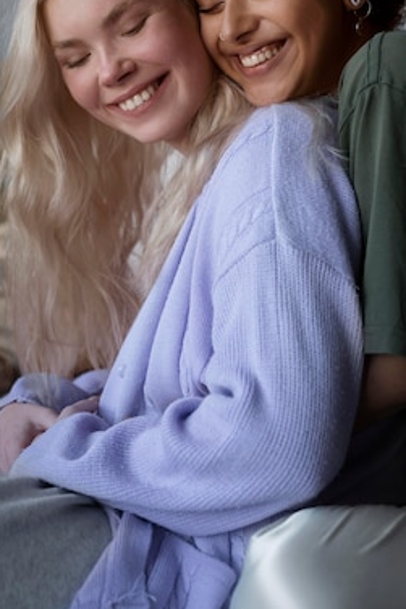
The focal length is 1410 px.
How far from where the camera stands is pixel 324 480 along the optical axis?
1.47 m

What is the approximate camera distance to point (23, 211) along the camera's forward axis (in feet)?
7.06

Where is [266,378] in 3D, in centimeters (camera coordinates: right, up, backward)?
(6, -8, -145)

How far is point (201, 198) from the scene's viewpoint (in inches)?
68.2

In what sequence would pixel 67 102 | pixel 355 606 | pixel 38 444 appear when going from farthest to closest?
pixel 67 102 → pixel 38 444 → pixel 355 606

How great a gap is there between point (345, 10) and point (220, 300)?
53 centimetres

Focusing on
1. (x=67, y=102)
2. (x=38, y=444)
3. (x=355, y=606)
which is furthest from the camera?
(x=67, y=102)

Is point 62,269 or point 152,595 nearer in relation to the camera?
point 152,595

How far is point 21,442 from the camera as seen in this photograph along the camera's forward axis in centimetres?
194

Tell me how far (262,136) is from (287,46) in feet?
0.72

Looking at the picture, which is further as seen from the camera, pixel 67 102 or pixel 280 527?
pixel 67 102

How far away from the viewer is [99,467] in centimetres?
158

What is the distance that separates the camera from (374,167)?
153cm

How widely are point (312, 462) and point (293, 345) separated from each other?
12 cm

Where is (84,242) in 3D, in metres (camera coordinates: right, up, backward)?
(-0.18, 0.10, -2.19)

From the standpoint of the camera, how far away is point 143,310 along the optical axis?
1.77m

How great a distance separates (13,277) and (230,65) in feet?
1.85

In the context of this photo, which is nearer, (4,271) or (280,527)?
(280,527)

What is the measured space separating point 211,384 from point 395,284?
225 mm

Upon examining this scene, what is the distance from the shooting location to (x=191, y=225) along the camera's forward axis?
1.74 m

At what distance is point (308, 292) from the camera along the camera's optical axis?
1460 millimetres

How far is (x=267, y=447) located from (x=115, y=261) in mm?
820

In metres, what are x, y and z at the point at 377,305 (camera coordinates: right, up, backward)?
(0.18, 0.00, -1.48)
